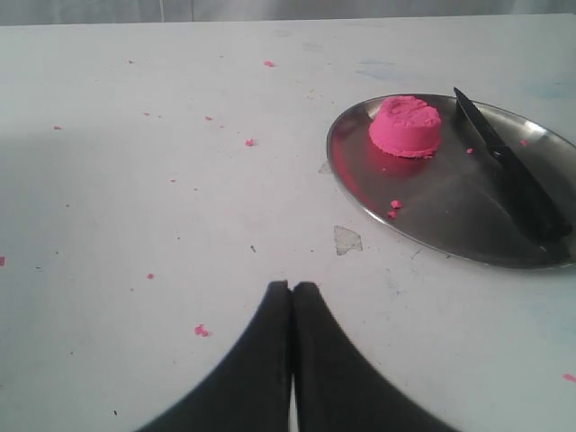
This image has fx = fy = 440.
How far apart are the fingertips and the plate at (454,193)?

31.0 centimetres

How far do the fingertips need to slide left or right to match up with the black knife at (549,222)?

20.1 centimetres to the right

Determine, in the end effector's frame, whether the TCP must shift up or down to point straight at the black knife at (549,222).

down

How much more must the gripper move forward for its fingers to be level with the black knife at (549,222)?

21.6 centimetres

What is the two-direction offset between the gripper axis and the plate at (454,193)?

14.6 centimetres to the right; 6.3 centimetres down

